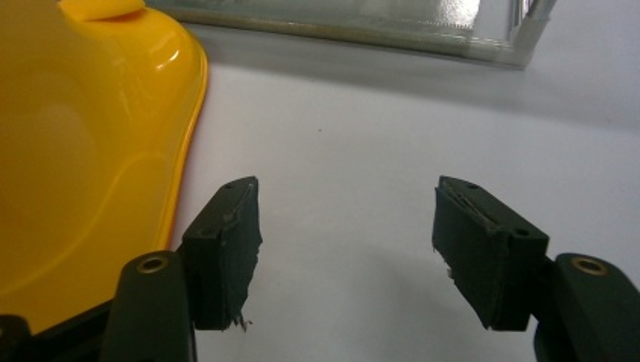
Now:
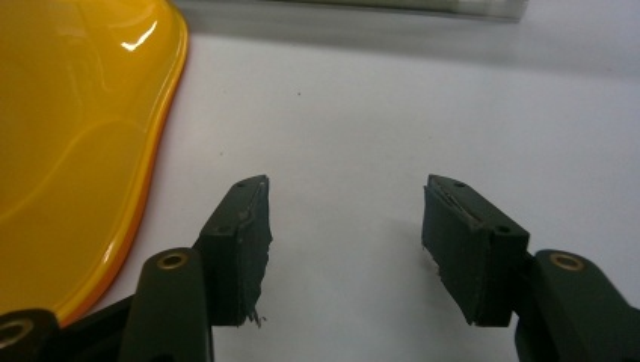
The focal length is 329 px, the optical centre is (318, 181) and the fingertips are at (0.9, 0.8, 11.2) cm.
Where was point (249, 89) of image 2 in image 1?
[270, 122]
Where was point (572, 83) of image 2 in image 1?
[576, 131]
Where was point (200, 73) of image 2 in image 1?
[220, 103]
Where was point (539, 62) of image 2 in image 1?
[545, 109]
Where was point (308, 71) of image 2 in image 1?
[327, 107]
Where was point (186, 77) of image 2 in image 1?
[207, 107]
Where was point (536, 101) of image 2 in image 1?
[544, 147]
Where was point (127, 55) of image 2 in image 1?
[156, 81]
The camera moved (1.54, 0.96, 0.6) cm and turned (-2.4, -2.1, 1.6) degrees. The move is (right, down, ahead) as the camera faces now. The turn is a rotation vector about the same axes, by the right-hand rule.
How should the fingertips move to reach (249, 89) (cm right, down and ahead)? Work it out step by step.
In image 1: (270, 122)
Lens distortion: small
With the camera's turn undone = (270, 122) rotated by (2.4, 2.1, -1.6) degrees = (280, 109)
Disparity in x = 280 − 249 = 31 px
Pixels from centre = 280 − 318 = -38 px
Depth = (focal length × move right − pixels from centre × move ahead) / disparity = (329 × 1.54 − (-38) × 0.6) / 31 = (506.66 − (-22.8)) / 31 = 529.46 / 31 = 17.1 cm
Right of the camera = (x − centre x) × depth / focal length = (249 − 318) × 17.1 / 329 = -3.6 cm
Down from the camera = (y − centre y) × depth / focal length = (89 − 181) × 17.1 / 329 = -4.8 cm
Offset = (right, down, depth) − fingertips = (-3.6, -4.8, 17.1) − (0.9, 0.8, 11.2) = (-4.5, -5.6, 5.9) cm
Between the fingers? no
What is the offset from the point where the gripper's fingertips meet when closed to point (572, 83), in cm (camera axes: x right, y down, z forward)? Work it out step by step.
In image 1: (576, 131)
Lens distortion: small
With the camera's turn undone = (576, 131) rotated by (2.4, 2.1, -1.6) degrees = (596, 107)
Disparity in x = 596 − 572 = 24 px
Pixels from centre = 596 − 318 = 278 px
Depth = (focal length × move right − pixels from centre × move ahead) / disparity = (329 × 1.54 − 278 × 0.6) / 24 = (506.66 − 166.8) / 24 = 339.86 / 24 = 14.2 cm
Right of the camera ≈ 11.1 cm
Down from the camera ≈ -4.3 cm
Offset = (right, down, depth) − fingertips = (11.1, -4.3, 14.2) − (0.9, 0.8, 11.2) = (10.2, -5.1, 3.0) cm
Between the fingers? no
